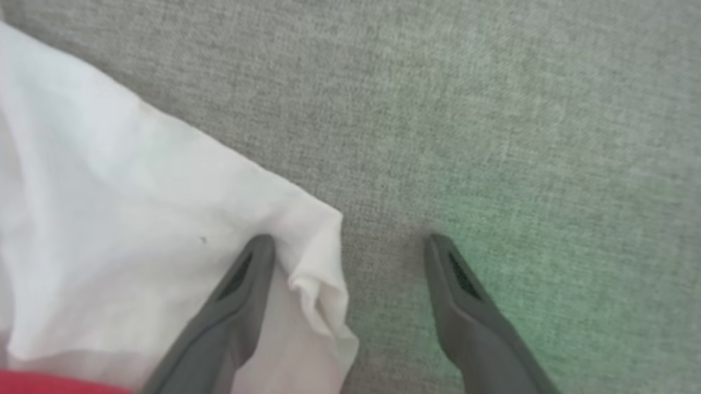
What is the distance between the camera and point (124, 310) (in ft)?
0.326

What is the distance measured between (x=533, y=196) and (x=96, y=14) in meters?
0.144

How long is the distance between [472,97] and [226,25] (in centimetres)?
7.8

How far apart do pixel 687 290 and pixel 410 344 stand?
9.1 cm

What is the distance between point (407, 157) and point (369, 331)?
5.4 centimetres

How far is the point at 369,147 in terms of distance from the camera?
117mm

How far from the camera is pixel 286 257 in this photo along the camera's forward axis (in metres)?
0.105

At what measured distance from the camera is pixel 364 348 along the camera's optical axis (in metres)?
0.120

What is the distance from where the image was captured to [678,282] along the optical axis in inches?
4.93

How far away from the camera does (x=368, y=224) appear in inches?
4.61

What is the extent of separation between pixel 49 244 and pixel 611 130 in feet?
0.530

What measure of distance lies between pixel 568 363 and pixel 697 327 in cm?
4.5

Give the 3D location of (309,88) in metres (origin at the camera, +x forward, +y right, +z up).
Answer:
(0.115, -0.012, 0.033)

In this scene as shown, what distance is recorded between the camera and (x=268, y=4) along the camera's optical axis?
4.49 inches

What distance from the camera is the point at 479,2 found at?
11.7 cm

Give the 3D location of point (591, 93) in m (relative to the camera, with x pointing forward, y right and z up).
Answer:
(0.120, 0.074, 0.032)

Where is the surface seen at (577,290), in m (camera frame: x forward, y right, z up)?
(0.124, 0.070, -0.029)

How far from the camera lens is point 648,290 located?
12.5 cm
